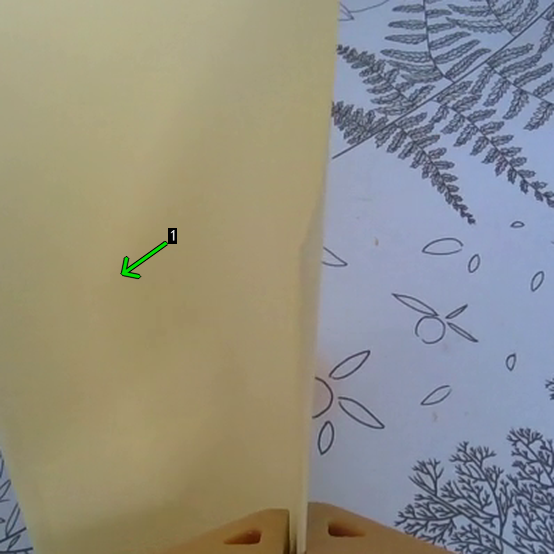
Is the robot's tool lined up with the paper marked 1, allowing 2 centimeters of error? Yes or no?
no
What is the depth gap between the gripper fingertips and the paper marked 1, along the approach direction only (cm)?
around 3.9 centimeters
